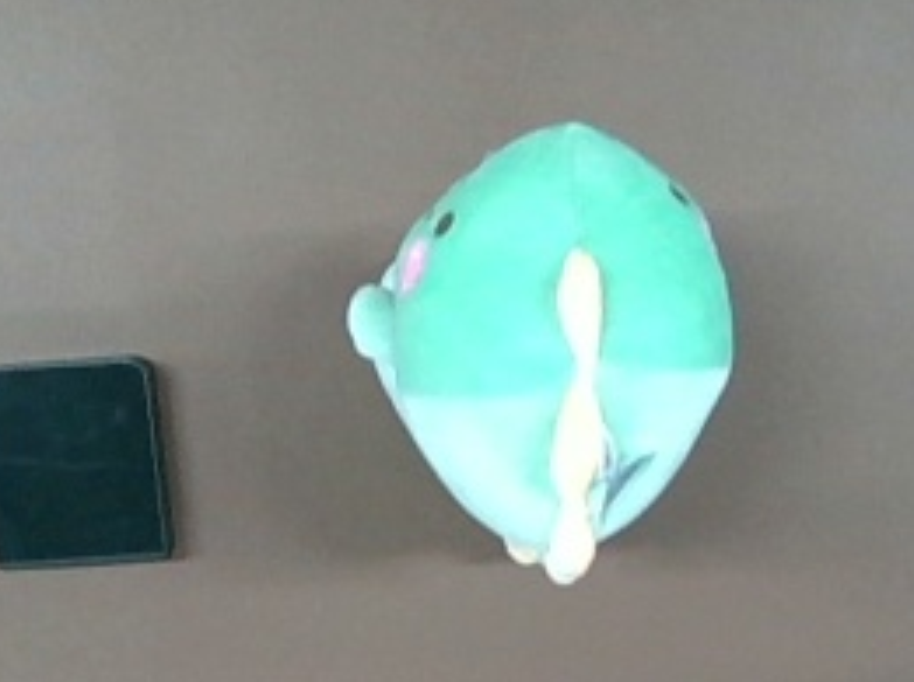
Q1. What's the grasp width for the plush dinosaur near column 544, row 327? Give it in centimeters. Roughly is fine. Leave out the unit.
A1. 11

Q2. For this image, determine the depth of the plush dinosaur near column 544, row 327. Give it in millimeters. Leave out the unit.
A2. 375

